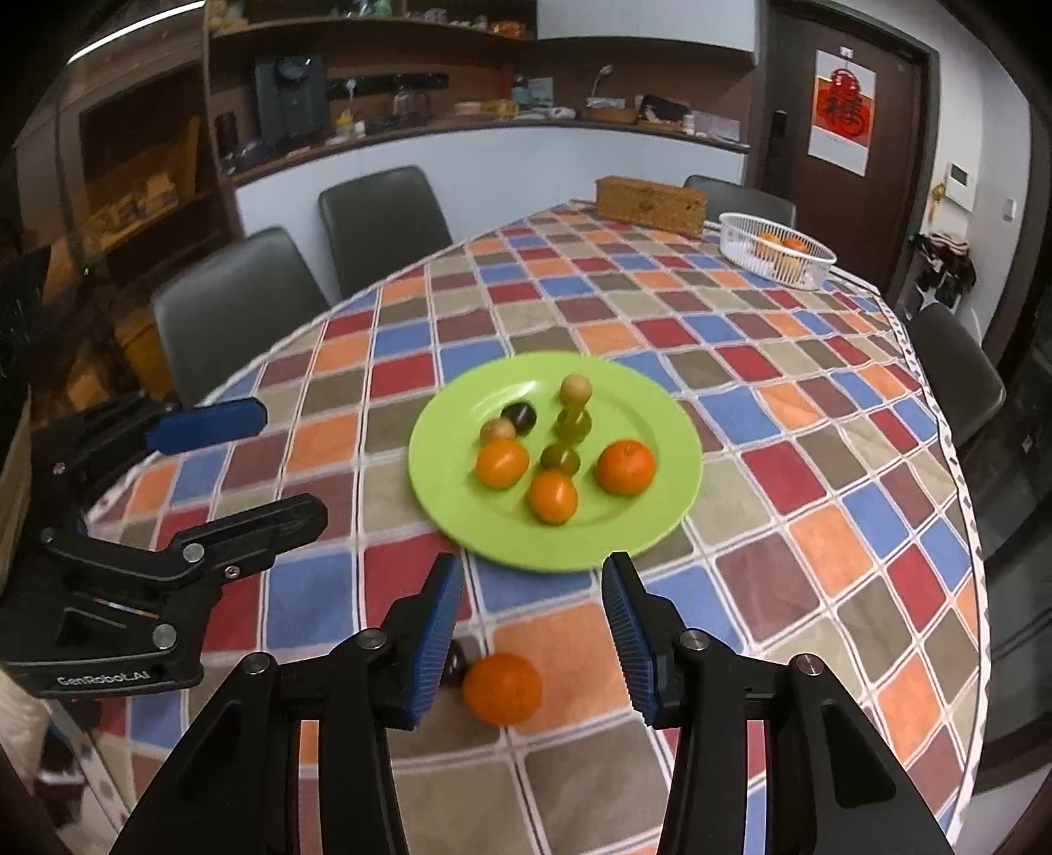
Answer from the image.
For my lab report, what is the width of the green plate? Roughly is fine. Approx. 0.21 m
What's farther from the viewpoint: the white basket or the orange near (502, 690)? The white basket
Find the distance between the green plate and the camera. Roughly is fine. Approx. 0.26 m
